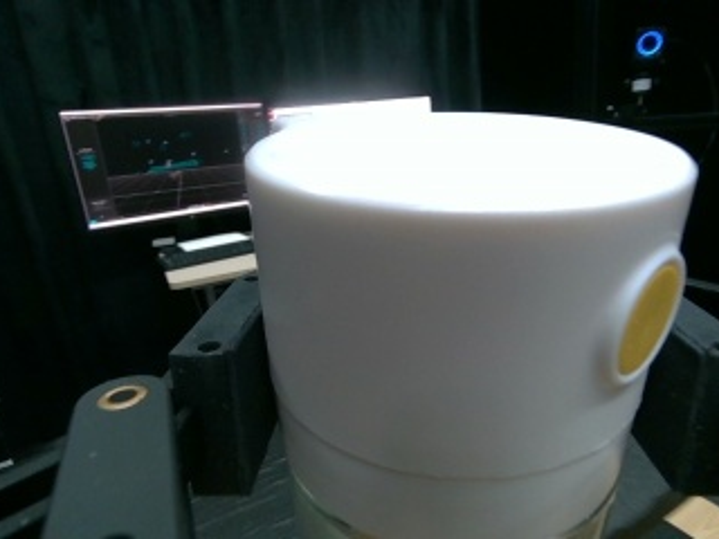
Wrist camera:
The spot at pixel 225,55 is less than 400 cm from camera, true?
yes

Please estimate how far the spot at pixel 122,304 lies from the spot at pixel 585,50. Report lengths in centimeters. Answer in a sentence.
The distance of the spot at pixel 122,304 from the spot at pixel 585,50 is about 203.5 cm.

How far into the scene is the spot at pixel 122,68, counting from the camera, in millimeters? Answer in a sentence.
The depth of the spot at pixel 122,68 is 2115 mm.

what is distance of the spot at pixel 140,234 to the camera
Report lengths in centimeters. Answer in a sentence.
Seen from the camera, the spot at pixel 140,234 lies at a depth of 218.9 cm.

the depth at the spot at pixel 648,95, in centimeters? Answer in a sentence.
The distance between the lens and the spot at pixel 648,95 is 128.9 cm.

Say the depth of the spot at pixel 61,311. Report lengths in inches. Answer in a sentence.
The distance from the camera to the spot at pixel 61,311 is 83.8 in.

